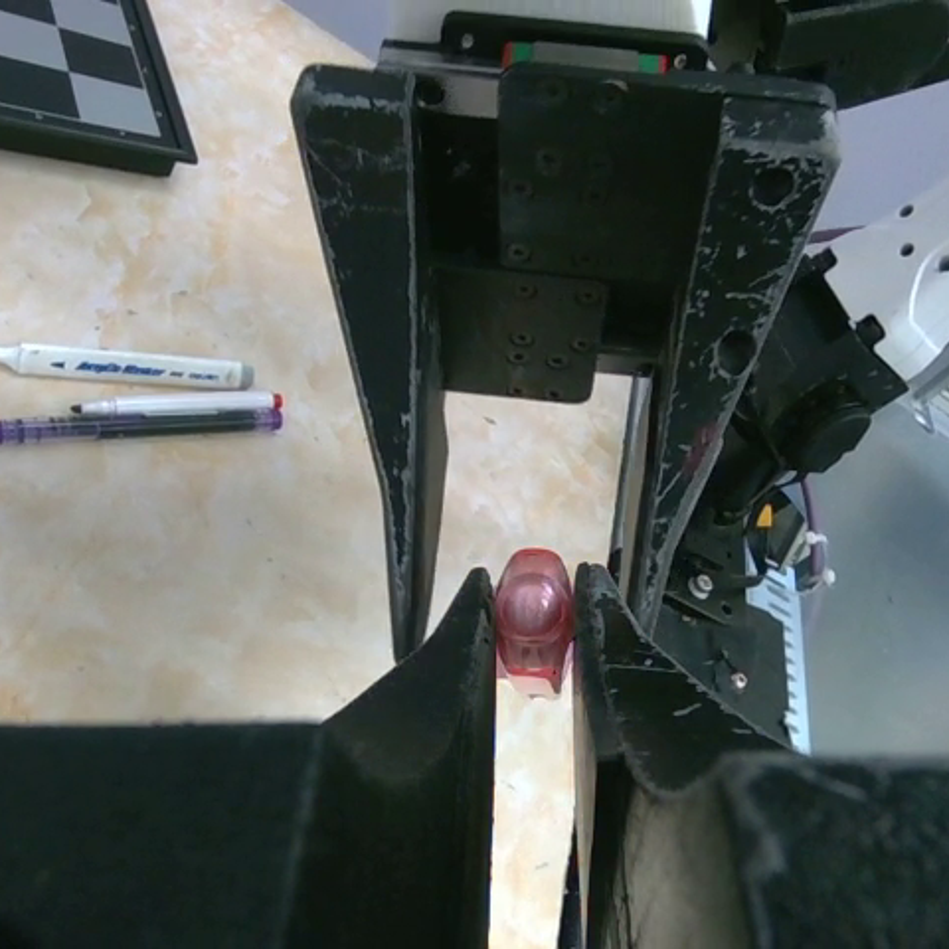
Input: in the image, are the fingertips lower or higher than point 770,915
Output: Higher.
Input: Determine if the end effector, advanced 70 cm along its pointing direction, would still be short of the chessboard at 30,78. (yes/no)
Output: No.
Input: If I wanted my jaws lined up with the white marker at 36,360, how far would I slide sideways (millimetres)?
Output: Left: 197 mm.
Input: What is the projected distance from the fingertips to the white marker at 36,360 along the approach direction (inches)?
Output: 6.5 in.
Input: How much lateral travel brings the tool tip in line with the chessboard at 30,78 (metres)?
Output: Left: 0.240 m.
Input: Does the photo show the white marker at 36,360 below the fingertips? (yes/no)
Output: No.
